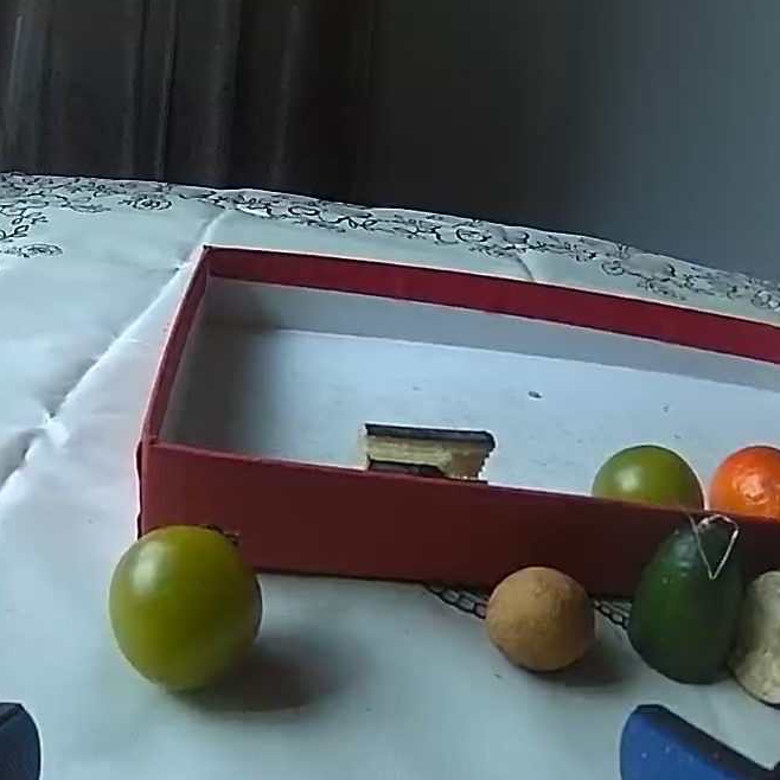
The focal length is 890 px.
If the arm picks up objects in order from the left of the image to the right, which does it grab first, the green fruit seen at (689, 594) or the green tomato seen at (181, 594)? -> the green tomato
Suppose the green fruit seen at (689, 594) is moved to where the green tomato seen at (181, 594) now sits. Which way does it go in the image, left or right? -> left
